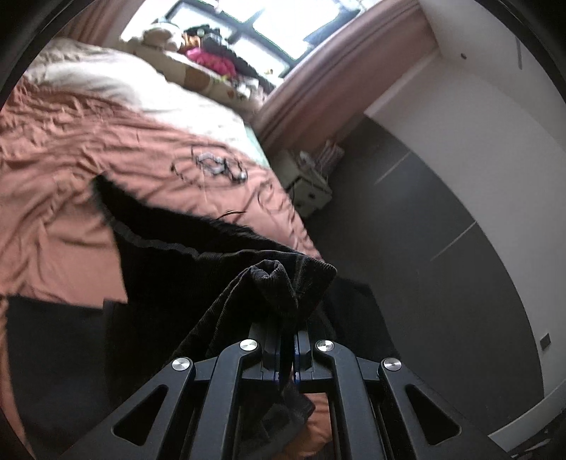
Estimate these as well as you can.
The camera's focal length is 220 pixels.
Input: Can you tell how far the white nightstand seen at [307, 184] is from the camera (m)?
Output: 1.51 m
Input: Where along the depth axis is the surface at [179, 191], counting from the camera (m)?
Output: 0.50 m
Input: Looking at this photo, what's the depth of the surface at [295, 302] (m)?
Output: 0.10 m
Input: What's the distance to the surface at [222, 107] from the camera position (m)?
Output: 1.13 m
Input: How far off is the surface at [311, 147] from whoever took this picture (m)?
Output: 1.65 m
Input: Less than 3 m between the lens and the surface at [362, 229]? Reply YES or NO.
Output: YES
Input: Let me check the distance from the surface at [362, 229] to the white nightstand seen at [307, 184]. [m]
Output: 0.51 m
